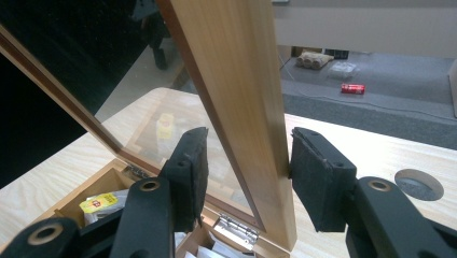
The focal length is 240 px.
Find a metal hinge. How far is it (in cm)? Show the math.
Position in the image: (243, 234)
Edge pixels: (218, 222), (255, 241)
Size in the image = sqrt((255 - 218)^2 + (241 - 222)^2) = 42 px
Real size: about 3.6 cm
Distance from the camera = focal length * real size / size in the image = 240 * 3.6 / 42 = 20.6 cm
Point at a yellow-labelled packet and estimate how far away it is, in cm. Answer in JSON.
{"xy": [104, 200], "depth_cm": 25.2}
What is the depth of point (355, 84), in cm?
159.5
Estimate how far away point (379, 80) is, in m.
1.666
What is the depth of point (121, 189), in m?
0.291
